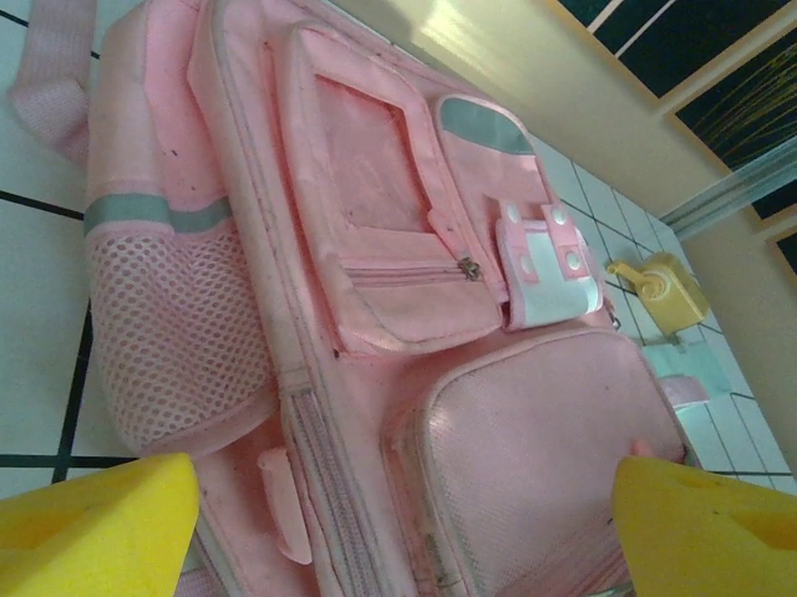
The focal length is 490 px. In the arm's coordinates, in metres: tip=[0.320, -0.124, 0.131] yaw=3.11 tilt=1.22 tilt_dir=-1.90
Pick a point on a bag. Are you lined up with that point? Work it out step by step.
Bag: at (336, 248)
Where the gripper would land, going straight down: (192, 561)
Offset right in the image ≈ 0.011 m
Offset up in the image ≈ 0.107 m
Image right, in the arm's axes = (cos(yaw), sin(yaw)) = (cos(3.11), sin(3.11)) = (-1.000, 0.032)
Image up, in the arm's axes = (-sin(yaw), cos(yaw)) = (-0.032, -1.000)
Move = offset right × image right + offset up × image up = 0.011 × (-1.000, 0.032) + 0.107 × (-0.032, -1.000) = (-0.014, -0.107) m
Target = tip + move = (0.320, -0.124) + (-0.014, -0.107) = (0.306, -0.231) m
Distance to move = √((-0.014)² + (-0.107)²) = 0.108 m
Lined up (within 0.02 m)? 0.108 ≥ 0.02, so no
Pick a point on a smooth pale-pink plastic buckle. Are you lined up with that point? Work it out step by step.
Smooth pale-pink plastic buckle: at (275, 467)
Where the gripper would land, going straight down: (192, 561)
Offset right in the image ≈ 0.011 m
Offset up in the image ≈ 0.026 m
Image right, in the arm's axes = (cos(yaw), sin(yaw)) = (cos(3.11), sin(3.11)) = (-1.000, 0.032)
Image up, in the arm's axes = (-sin(yaw), cos(yaw)) = (-0.032, -1.000)
Move = offset right × image right + offset up × image up = 0.011 × (-1.000, 0.032) + 0.026 × (-0.032, -1.000) = (-0.012, -0.026) m
Target = tip + move = (0.320, -0.124) + (-0.012, -0.026) = (0.308, -0.150) m
Distance to move = √((-0.012)² + (-0.026)²) = 0.029 m
Lined up (within 0.02 m)? 0.029 ≥ 0.02, so no
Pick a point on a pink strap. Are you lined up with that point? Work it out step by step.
Pink strap: at (47, 96)
Where the gripper would land, going straight down: (192, 561)
Offset right in the image ≈ -0.110 m
Offset up in the image ≈ 0.176 m
Image right, in the arm's axes = (cos(yaw), sin(yaw)) = (cos(3.11), sin(3.11)) = (-1.000, 0.032)
Image up, in the arm's axes = (-sin(yaw), cos(yaw)) = (-0.032, -1.000)
Move = offset right × image right + offset up × image up = -0.110 × (-1.000, 0.032) + 0.176 × (-0.032, -1.000) = (0.104, -0.180) m
Target = tip + move = (0.320, -0.124) + (0.104, -0.180) = (0.424, -0.304) m
Distance to move = √(0.104² + (-0.180)²) = 0.208 m
Lined up (within 0.02 m)? 0.208 ≥ 0.02, so no
